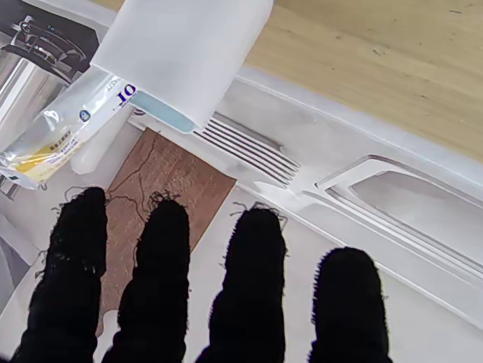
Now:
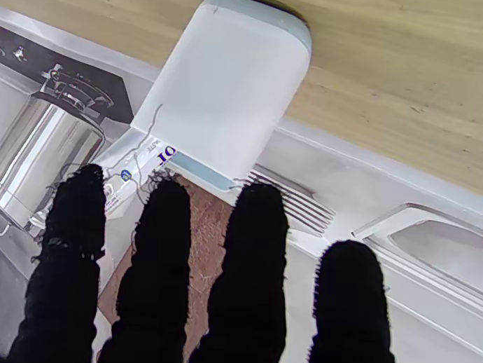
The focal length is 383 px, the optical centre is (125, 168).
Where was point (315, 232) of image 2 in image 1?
[280, 183]
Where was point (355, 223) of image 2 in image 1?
[319, 175]
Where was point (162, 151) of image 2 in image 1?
[122, 90]
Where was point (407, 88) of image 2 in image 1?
[368, 28]
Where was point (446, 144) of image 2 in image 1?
[407, 90]
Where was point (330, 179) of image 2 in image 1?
[296, 132]
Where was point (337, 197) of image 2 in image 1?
[303, 150]
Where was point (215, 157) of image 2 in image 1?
[174, 95]
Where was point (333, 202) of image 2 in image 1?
[299, 155]
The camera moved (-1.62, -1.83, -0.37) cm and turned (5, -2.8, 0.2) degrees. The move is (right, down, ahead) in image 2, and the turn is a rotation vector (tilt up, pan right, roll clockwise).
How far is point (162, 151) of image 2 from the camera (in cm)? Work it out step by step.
Match in image 1: (122, 90)
Lens distortion: small
With the camera's turn undone = (122, 90) rotated by (-5, 2.8, -0.2) degrees = (140, 124)
Shift in y = 124 - 151 = -27 px
Pixels from centre = 124 - 168 = -44 px
Depth = (focal length * move down - pixels from centre * move ahead) / shift = (383 * (-1.83) - (-44) * (-0.37)) / (-27) = (-700.89 - 16.28) / (-27) = -717.17 / (-27) = 26.6 cm
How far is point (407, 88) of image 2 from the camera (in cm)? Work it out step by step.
Match in image 1: (368, 28)
Lens distortion: small
With the camera's turn undone = (368, 28) rotated by (-5, 2.8, -0.2) degrees = (387, 60)
Shift in y = 60 - 88 = -28 px
Pixels from centre = 60 - 168 = -108 px
Depth = (focal length * move down - pixels from centre * move ahead) / shift = (383 * (-1.83) - (-108) * (-0.37)) / (-28) = (-700.89 - 39.96) / (-28) = -740.85 / (-28) = 26.5 cm
